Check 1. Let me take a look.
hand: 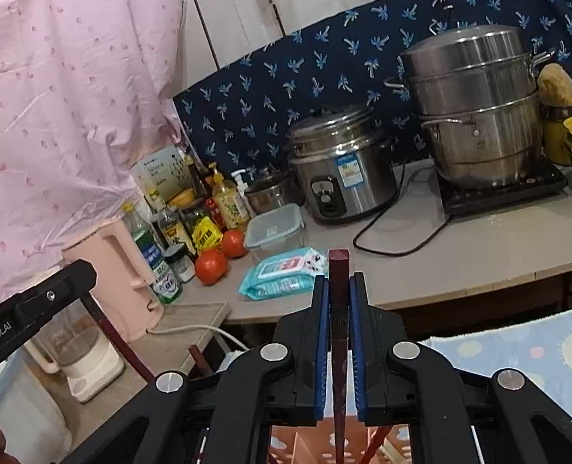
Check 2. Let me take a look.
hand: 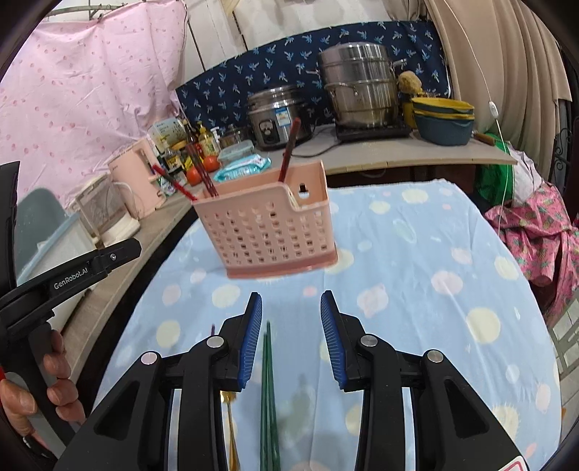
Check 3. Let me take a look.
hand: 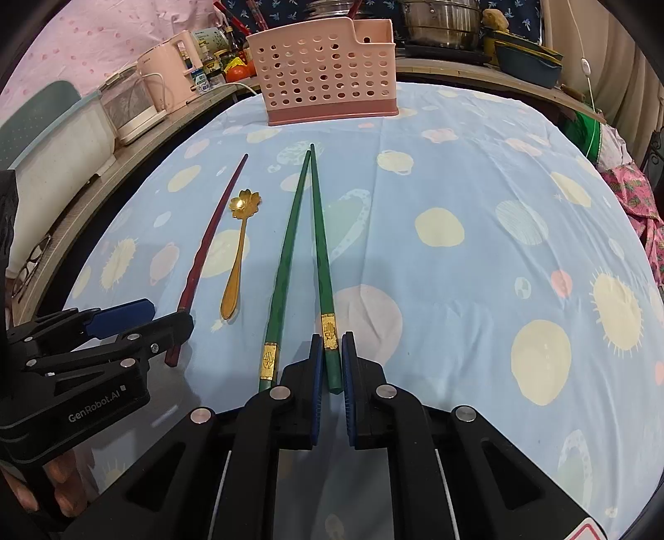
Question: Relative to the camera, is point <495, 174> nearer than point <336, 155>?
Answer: Yes.

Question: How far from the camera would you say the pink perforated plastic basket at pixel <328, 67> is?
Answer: About 23.7cm.

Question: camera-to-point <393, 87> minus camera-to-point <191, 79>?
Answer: About -24.9cm.

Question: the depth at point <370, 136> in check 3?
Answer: About 24.4cm.

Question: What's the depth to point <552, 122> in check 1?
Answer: About 58.0cm.

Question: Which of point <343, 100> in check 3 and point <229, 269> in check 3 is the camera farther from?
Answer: Point <343, 100> in check 3.

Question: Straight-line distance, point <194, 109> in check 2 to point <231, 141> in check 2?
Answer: About 38.4cm.

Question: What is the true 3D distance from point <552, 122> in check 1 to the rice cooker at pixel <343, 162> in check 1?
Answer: About 52.7cm.

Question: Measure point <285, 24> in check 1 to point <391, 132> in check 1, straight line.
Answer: About 51.8cm.

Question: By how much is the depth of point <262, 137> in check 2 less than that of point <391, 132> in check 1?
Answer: 13.6cm.

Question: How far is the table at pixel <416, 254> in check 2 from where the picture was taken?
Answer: About 30.4cm.

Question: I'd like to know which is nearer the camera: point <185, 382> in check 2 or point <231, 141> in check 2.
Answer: Point <185, 382> in check 2.

